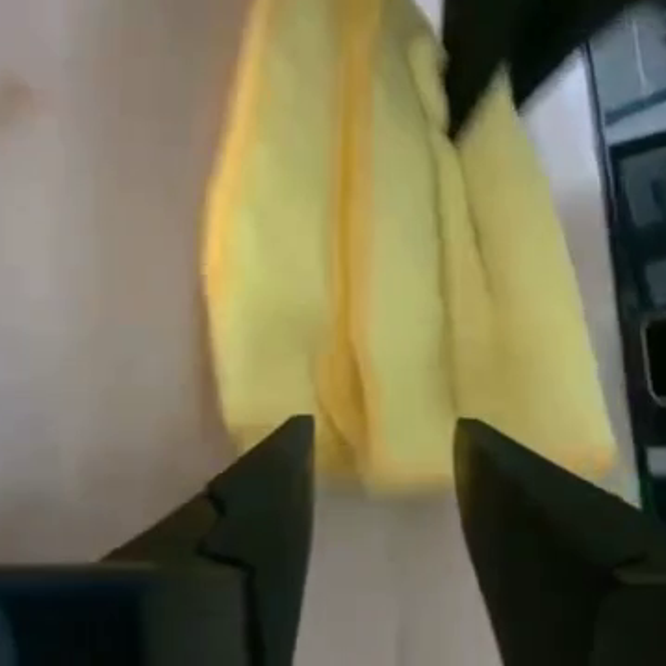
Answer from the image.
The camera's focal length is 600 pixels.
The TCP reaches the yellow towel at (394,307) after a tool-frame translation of one centimetre right, one centimetre up and six centimetres forward.
